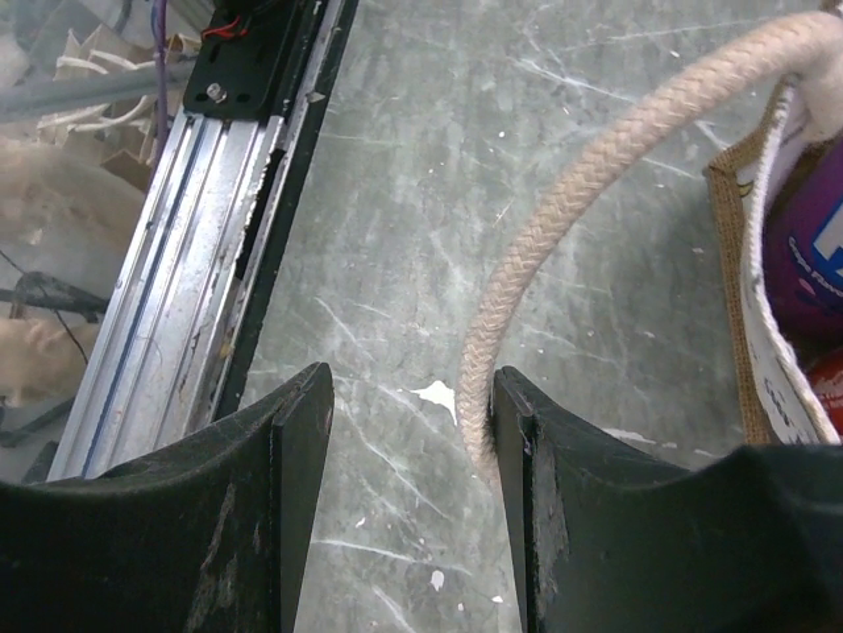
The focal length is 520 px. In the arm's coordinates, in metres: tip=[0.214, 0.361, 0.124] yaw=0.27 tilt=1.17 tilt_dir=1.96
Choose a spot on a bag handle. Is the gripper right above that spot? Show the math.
Bag handle: pixel (804, 42)
Where the gripper would land: (490, 406)
Error right in the image ≈ 0.088 m
Error up in the image ≈ 0.049 m
Image right, in the arm's axes = (cos(yaw), sin(yaw)) = (cos(0.27), sin(0.27)) = (0.964, 0.267)
Image up, in the arm's axes = (-sin(yaw), cos(yaw)) = (-0.267, 0.964)
Move = error right * image right + error up * image up = 0.088 * (0.964, 0.267) + 0.049 * (-0.267, 0.964) = (0.072, 0.071) m
Goal = tip + move = (0.214, 0.361) + (0.072, 0.071) = (0.286, 0.432) m
Length of the move = sqrt(0.072^2 + 0.071^2) = 0.101 m
Lined up (within 0.02 m)? 0.101 >= 0.02, so no
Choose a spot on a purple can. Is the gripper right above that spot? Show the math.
Purple can: pixel (804, 240)
Where the gripper would land: (490, 406)
Error right in the image ≈ 0.119 m
Error up in the image ≈ 0.044 m
Image right, in the arm's axes = (cos(yaw), sin(yaw)) = (cos(0.27), sin(0.27)) = (0.964, 0.267)
Image up, in the arm's axes = (-sin(yaw), cos(yaw)) = (-0.267, 0.964)
Move = error right * image right + error up * image up = 0.119 * (0.964, 0.267) + 0.044 * (-0.267, 0.964) = (0.103, 0.074) m
Goal = tip + move = (0.214, 0.361) + (0.103, 0.074) = (0.317, 0.435) m
Length of the move = sqrt(0.103^2 + 0.074^2) = 0.127 m
Lined up (within 0.02 m)? 0.127 >= 0.02, so no
